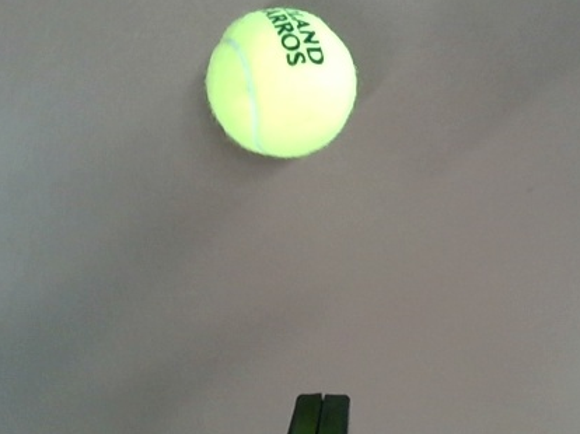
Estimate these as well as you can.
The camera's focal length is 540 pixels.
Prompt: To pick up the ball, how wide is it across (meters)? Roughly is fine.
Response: 0.07 meters

